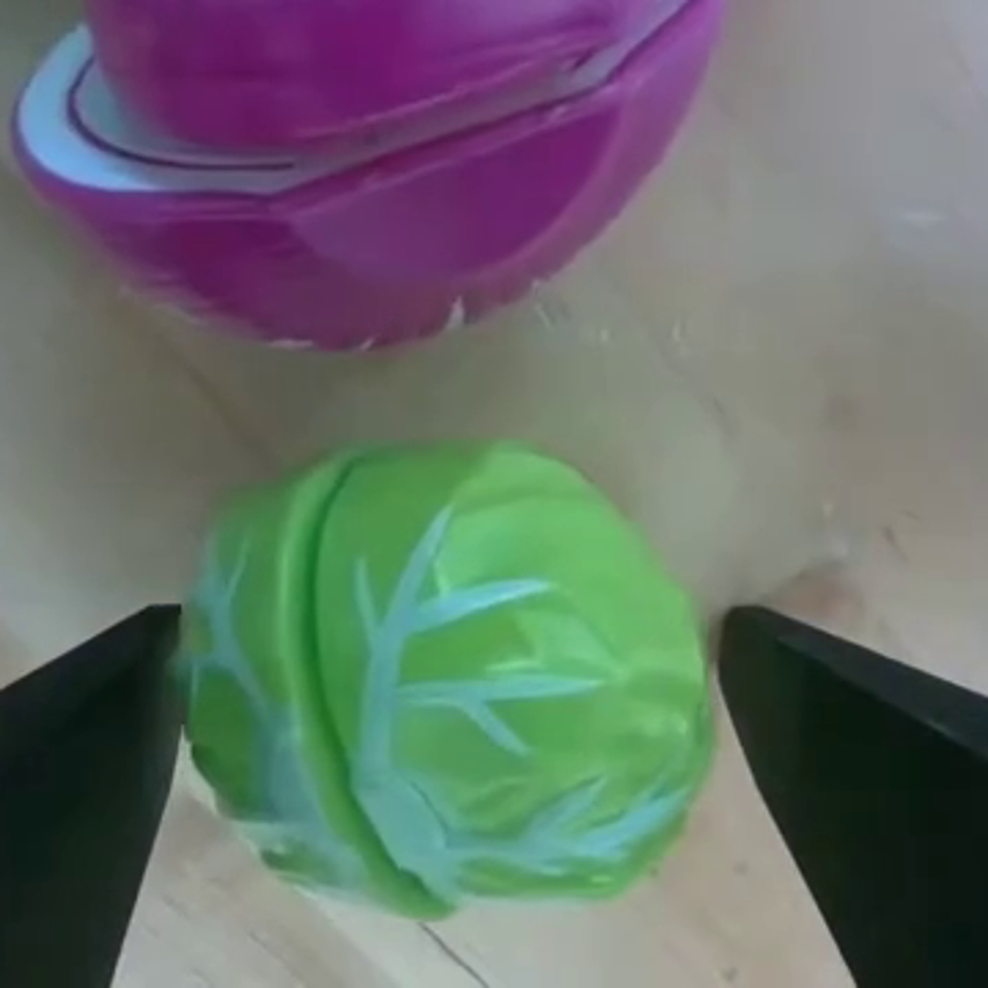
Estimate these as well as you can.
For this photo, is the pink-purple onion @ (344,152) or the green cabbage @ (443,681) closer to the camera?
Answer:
the pink-purple onion
